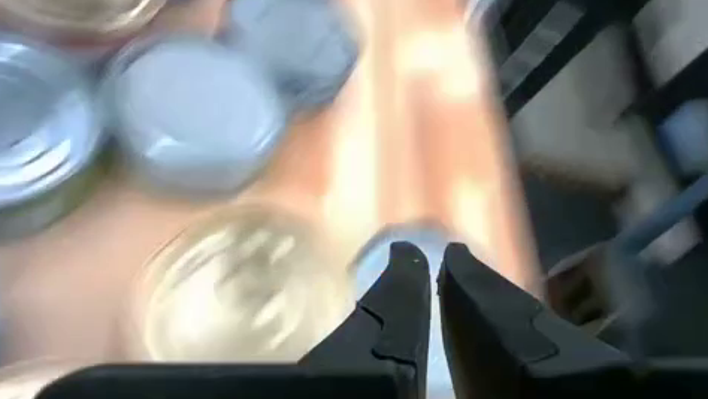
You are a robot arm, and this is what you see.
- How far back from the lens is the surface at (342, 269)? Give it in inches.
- 8.3 inches from the camera.
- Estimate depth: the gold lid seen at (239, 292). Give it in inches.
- I'd say 7.5 inches.
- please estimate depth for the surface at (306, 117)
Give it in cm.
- Roughly 30.3 centimeters from the viewpoint.
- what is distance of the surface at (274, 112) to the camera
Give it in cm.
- Roughly 25.3 centimeters.
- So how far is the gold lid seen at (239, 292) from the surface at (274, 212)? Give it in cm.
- That's roughly 3.8 centimeters.
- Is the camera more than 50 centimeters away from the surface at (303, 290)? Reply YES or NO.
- NO
